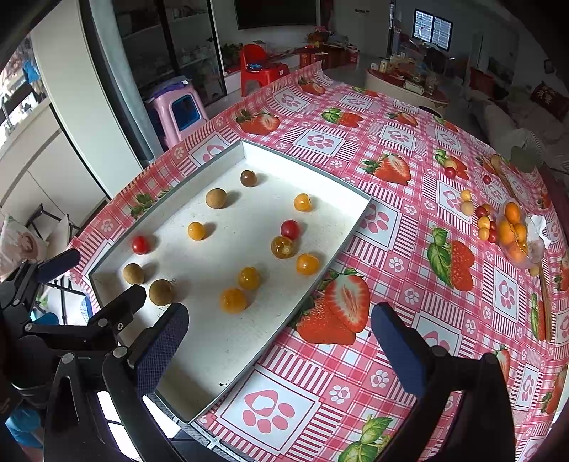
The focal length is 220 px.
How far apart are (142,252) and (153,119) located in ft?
4.145

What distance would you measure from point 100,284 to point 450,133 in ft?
2.571

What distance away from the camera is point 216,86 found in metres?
1.569

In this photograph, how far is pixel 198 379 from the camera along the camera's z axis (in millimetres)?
167

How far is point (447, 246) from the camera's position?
0.747 ft

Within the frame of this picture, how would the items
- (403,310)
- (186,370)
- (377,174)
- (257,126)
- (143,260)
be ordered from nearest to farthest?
(186,370) < (403,310) < (143,260) < (377,174) < (257,126)

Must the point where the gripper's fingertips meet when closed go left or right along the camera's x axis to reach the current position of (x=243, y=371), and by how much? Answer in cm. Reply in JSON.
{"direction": "left", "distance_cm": 2.9}

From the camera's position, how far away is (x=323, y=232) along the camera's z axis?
24.5 centimetres

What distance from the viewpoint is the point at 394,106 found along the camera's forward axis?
17.61 inches

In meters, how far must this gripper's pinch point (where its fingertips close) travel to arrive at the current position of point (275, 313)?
0.078

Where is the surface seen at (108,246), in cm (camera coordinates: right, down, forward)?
(-23.6, 0.4, 23.6)

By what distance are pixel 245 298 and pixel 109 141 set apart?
1.248m

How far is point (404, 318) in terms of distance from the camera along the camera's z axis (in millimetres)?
191

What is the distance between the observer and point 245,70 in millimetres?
1482

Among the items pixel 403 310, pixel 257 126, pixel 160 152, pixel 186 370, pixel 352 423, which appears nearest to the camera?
pixel 352 423

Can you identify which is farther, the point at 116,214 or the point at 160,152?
the point at 160,152

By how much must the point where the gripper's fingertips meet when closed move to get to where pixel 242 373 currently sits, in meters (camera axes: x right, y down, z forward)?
(-0.030, 0.067, 0.021)

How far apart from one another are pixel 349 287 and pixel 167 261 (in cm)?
20.6

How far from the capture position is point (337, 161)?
0.316 meters

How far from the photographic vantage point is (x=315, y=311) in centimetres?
20.3

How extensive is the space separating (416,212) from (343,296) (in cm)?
16.7

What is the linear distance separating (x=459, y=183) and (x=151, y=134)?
1409mm

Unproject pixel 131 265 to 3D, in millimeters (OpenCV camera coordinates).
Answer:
(-167, 26, 207)

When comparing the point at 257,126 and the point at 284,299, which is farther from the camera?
the point at 257,126

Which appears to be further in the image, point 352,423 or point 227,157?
point 227,157

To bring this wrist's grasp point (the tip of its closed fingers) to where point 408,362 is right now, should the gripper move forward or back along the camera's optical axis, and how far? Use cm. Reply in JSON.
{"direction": "back", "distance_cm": 6.3}

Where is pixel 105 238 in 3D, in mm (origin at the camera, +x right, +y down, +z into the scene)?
(-239, -7, 232)
